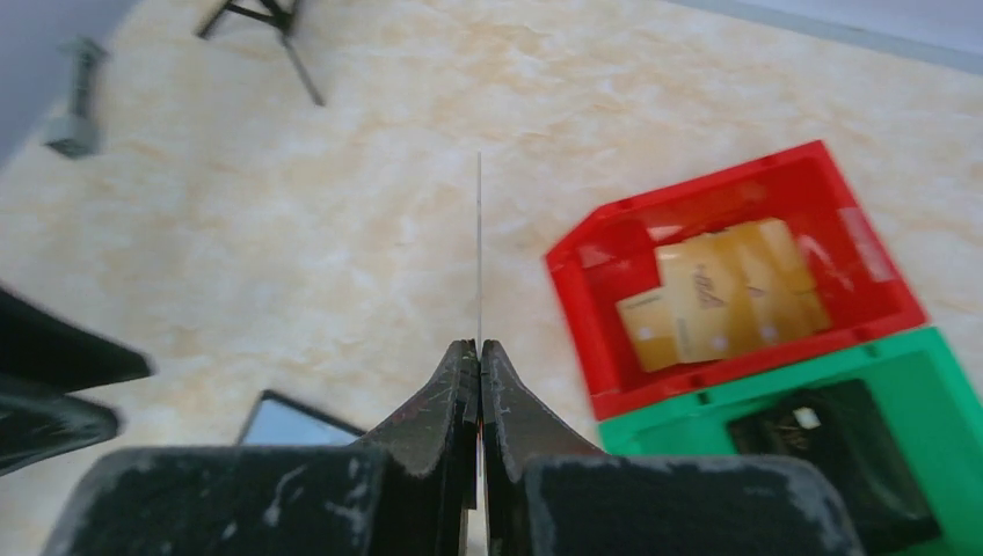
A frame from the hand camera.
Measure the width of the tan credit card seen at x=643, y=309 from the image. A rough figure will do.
30 millimetres.
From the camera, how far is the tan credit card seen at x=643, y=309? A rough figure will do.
353 millimetres.
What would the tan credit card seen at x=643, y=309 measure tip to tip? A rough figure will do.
53 millimetres.
